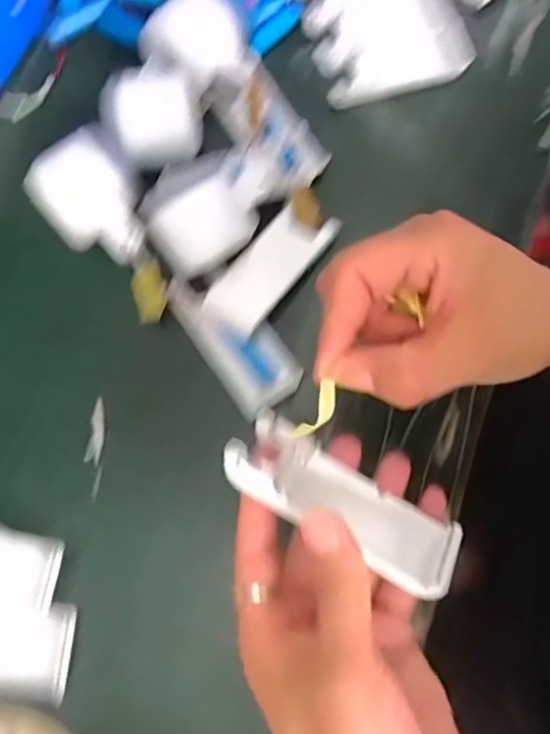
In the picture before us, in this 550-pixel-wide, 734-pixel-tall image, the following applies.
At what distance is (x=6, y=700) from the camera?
34.4 centimetres

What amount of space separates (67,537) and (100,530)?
0.020 meters

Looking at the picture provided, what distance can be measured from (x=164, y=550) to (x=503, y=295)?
0.890 feet

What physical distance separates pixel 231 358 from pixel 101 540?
0.467 feet

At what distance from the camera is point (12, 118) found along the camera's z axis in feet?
1.433

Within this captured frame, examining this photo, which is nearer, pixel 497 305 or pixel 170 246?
pixel 497 305

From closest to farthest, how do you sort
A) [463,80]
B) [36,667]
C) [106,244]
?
[36,667]
[106,244]
[463,80]

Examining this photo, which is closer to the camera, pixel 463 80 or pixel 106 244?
pixel 106 244

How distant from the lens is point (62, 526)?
379 mm

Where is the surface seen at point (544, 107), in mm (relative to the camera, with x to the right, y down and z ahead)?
(201, -194, 420)

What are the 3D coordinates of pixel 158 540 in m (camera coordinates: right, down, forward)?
(-0.076, 0.113, 0.389)

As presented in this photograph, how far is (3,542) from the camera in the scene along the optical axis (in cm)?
35.3

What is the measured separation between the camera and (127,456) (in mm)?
411

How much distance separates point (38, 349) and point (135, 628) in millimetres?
196

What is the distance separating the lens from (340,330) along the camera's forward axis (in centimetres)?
23.5

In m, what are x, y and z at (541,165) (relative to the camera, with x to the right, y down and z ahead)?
(0.196, -0.148, 0.414)

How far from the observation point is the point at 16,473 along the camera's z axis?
386 millimetres

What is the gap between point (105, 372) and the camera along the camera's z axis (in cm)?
42.3

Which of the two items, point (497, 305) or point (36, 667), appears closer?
point (497, 305)

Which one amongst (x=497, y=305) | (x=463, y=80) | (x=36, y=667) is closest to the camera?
(x=497, y=305)

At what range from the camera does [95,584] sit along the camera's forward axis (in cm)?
36.3

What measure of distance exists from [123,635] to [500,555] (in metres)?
0.246
